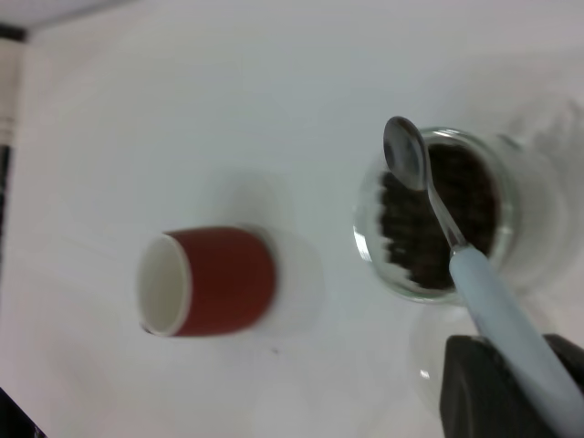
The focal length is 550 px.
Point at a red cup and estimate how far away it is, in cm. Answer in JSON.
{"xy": [205, 278], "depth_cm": 40.7}
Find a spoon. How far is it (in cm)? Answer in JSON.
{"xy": [548, 387], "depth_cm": 11.2}
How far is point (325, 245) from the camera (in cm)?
42.6
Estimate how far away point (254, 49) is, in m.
0.494
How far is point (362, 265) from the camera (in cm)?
40.0
